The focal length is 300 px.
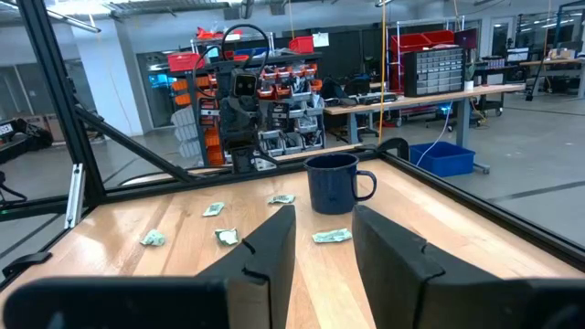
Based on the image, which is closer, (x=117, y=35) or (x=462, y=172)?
(x=462, y=172)

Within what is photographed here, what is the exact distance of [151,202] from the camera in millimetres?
679

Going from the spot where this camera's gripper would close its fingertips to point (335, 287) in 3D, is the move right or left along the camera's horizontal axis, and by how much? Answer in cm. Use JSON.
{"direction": "right", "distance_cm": 4.0}

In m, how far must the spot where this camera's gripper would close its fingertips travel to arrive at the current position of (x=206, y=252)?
0.389

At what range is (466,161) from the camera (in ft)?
8.565

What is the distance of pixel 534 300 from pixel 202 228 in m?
0.537

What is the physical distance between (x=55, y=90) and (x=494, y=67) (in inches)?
207.68

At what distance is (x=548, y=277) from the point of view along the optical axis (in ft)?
1.058

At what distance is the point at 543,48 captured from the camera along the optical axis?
16.009 ft

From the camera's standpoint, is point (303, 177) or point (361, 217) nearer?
point (361, 217)

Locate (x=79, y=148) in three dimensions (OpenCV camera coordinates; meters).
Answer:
(-0.480, -0.039, 0.655)

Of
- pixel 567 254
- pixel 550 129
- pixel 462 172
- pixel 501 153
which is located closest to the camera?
pixel 567 254

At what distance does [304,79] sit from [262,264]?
2.211 m

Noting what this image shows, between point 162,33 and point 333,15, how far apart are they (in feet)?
9.335

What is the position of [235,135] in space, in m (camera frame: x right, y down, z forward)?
(-0.141, -0.074, 0.716)

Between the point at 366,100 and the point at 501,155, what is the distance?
1.644m

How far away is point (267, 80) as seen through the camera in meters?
2.133

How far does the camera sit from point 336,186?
1.658ft

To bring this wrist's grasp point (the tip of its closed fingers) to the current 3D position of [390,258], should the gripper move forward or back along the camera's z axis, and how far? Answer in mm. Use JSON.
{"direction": "back", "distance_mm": 36}

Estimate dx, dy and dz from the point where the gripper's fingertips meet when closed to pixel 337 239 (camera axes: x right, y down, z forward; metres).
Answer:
(0.055, 0.091, 0.331)

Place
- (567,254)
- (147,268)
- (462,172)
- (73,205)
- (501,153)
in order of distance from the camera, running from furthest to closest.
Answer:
(501,153), (462,172), (73,205), (147,268), (567,254)

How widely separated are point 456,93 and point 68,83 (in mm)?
2711

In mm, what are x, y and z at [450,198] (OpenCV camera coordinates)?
(280, 58, 527)

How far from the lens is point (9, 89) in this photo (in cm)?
446.6

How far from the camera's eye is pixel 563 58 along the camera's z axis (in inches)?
189.36

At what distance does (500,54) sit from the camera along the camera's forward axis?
486.1 cm

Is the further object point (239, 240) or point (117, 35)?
point (117, 35)
